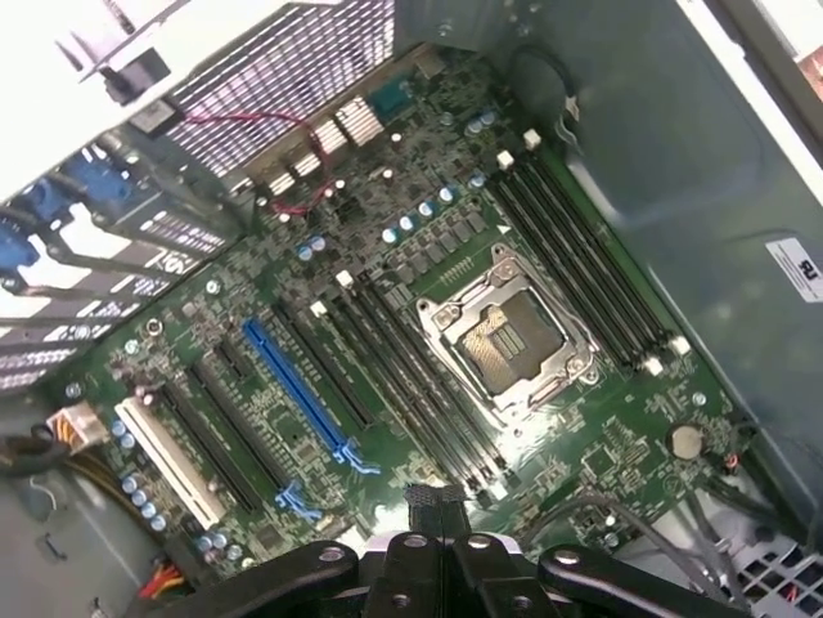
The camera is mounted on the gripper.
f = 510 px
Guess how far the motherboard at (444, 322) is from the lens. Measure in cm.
29.8
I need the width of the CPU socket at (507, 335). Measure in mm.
77
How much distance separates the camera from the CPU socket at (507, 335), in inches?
11.9
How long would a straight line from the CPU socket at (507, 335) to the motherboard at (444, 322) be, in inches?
1.5
